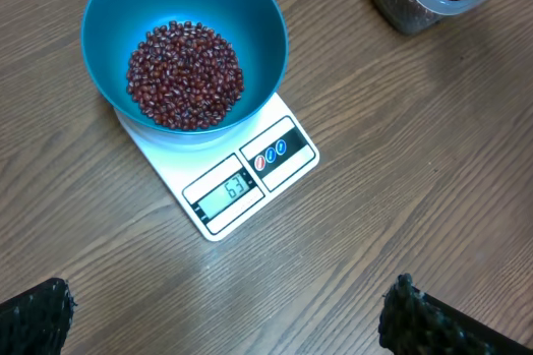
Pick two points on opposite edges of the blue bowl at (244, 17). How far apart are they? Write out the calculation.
True size ≈ 15.7 cm
Edge pixels: (86, 65), (286, 65)
Apparent size = 286 − 86 = 200 px
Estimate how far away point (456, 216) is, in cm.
38.0
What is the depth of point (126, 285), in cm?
31.7
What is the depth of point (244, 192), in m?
0.333
